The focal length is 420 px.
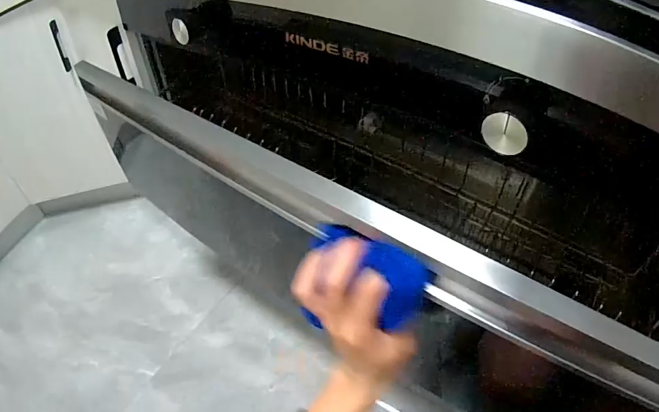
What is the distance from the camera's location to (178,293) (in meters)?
1.01

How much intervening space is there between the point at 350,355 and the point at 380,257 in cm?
8.3

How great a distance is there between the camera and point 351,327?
0.30m

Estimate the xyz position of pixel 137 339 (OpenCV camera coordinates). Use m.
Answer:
(-0.474, 0.312, 0.893)

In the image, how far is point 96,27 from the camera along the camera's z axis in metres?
0.78

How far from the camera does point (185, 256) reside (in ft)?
3.53

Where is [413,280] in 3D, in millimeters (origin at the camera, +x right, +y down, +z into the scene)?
(60, 54, 294)

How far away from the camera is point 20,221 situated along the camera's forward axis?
122.0cm

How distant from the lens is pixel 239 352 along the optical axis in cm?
92.8

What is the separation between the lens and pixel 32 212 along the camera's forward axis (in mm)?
1214

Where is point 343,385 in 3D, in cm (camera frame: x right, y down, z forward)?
(0.9, 15.8, 34.5)

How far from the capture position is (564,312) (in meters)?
0.23

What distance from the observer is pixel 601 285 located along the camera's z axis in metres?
0.48
